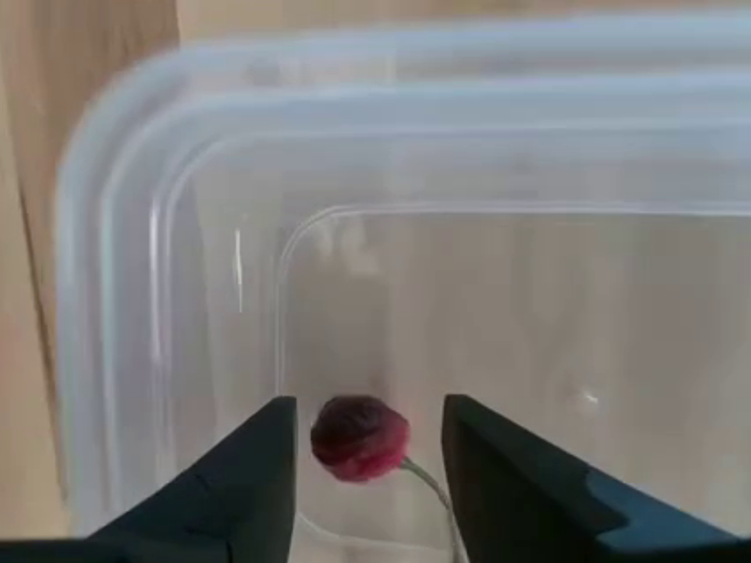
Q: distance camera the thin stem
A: about 5.2 inches
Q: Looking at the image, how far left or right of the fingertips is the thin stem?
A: right 0.4 inches
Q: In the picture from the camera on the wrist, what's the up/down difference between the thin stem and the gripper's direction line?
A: down 0.8 inches
